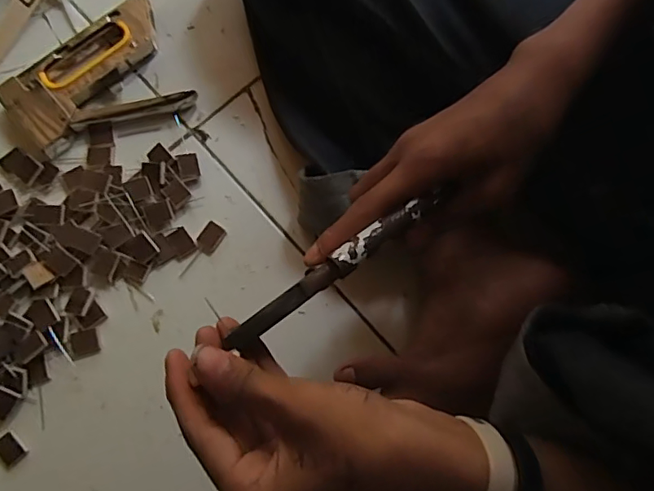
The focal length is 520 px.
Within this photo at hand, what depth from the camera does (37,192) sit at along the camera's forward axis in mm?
494

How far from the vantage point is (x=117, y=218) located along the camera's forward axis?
0.485 meters

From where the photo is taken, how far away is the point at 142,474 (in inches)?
17.12

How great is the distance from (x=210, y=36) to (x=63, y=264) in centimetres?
27.0

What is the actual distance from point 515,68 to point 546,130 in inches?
1.83

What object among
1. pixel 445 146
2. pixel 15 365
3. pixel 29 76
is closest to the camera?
pixel 445 146

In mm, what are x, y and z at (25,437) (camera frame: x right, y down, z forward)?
(-259, 166, 446)

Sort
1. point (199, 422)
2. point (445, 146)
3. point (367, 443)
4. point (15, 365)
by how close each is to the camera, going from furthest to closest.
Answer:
1. point (15, 365)
2. point (445, 146)
3. point (199, 422)
4. point (367, 443)

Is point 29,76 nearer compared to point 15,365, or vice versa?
point 15,365

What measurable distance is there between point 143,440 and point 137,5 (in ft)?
1.375

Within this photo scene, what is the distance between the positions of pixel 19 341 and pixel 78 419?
85 mm

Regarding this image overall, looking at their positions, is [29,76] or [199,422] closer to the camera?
[199,422]

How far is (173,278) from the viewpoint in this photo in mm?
485

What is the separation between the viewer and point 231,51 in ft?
1.799

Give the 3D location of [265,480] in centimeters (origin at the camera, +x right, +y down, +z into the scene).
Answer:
(-2.8, 10.6, 23.1)

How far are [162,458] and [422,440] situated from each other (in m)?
0.293

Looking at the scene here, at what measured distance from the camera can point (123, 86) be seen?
533mm

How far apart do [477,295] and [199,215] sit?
0.262 m

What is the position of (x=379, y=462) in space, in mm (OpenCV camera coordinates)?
(23, 92, 218)

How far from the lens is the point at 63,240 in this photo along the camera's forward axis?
0.481m

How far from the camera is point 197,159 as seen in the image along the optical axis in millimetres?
508

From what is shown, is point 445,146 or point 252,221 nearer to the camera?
point 445,146

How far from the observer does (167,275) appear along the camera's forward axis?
485 mm
